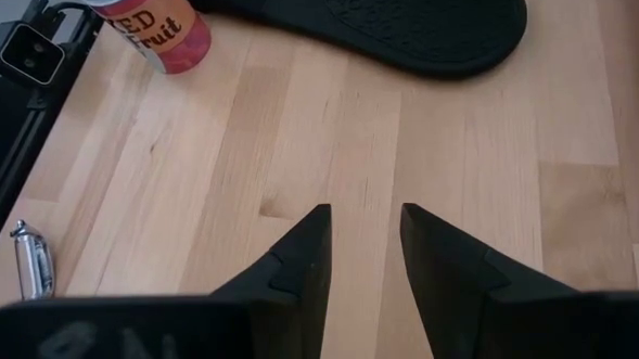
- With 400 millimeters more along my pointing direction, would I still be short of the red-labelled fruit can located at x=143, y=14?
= No
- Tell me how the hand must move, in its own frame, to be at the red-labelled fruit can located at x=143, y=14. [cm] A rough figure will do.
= 16 to the left, 7 up and 20 forward
